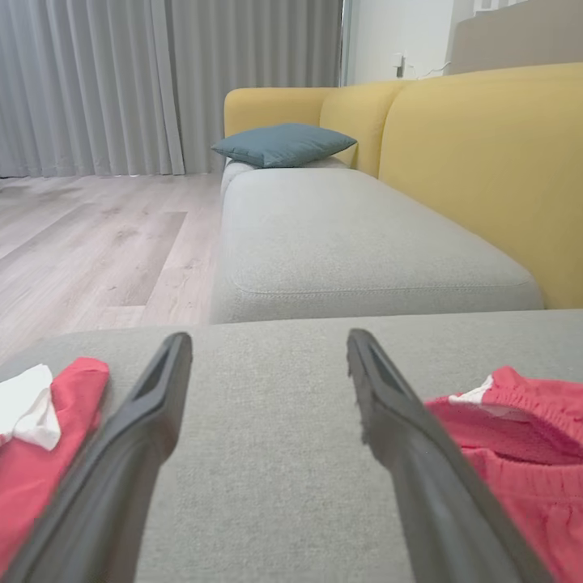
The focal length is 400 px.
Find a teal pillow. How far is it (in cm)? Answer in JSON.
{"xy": [290, 144], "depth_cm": 165.2}
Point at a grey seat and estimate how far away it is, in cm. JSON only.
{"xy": [272, 511], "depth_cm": 24.1}
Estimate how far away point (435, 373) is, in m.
0.356
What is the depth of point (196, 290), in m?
1.437
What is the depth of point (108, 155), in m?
3.528
